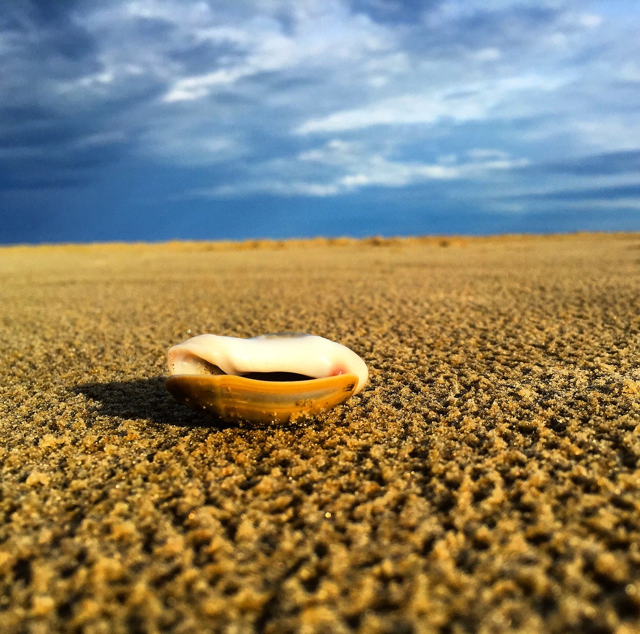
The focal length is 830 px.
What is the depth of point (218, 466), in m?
0.118
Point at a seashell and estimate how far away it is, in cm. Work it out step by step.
Pixel: (264, 376)
Edges: (168, 378), (367, 375)
Span in pixels = √((367 − 168)² + (378 − 375)²) = 199 px
True span ≈ 3.1 cm
Distance = focal length × true span / span in pixels = 830 × 3.1 / 199 = 12.9 cm
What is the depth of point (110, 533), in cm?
10.3
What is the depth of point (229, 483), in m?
0.114
